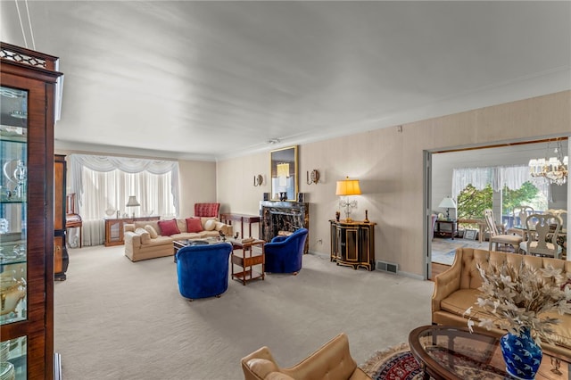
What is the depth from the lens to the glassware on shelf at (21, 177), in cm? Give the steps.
Edge pixels: (20, 159), (20, 198)
Real size across the line of sight: about 21.0 cm
Size in pixels = 198 - 159 = 39 px
Focal length: about 260 px
Depth = focal length * real size / size in pixels = 260 * 21.0 / 39 = 140.0 cm
